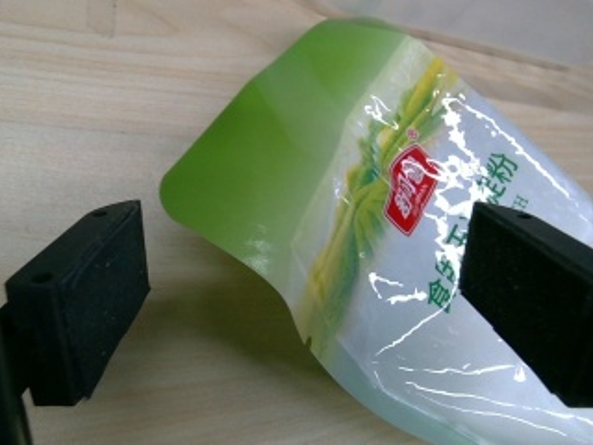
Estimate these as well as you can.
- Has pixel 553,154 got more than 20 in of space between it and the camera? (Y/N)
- N.
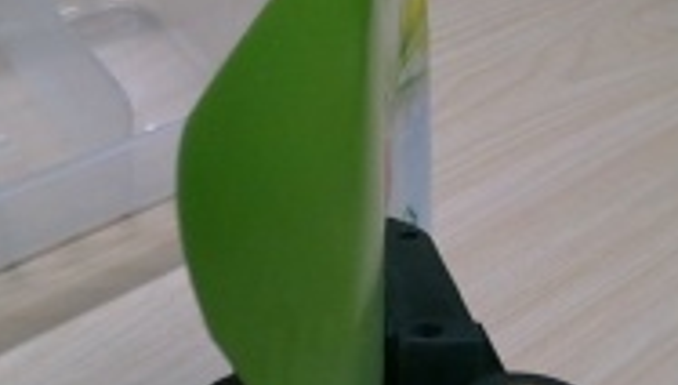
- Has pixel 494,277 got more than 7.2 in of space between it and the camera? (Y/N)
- Y.
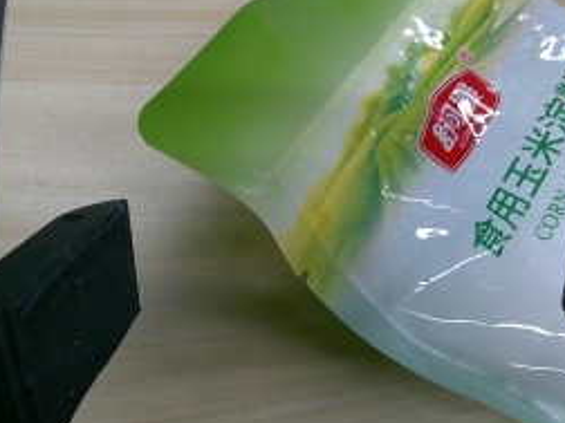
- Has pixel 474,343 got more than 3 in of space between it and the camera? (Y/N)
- Y.
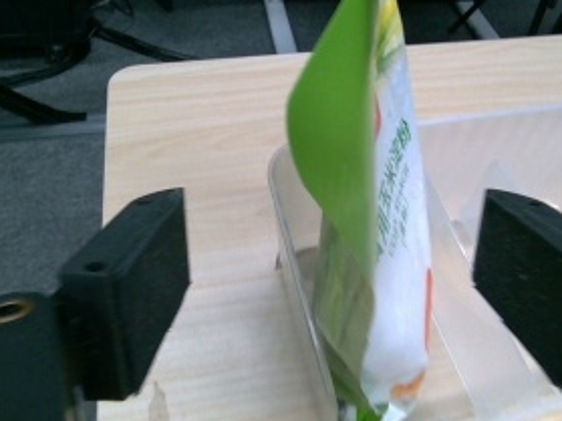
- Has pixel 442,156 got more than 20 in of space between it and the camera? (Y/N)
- N.
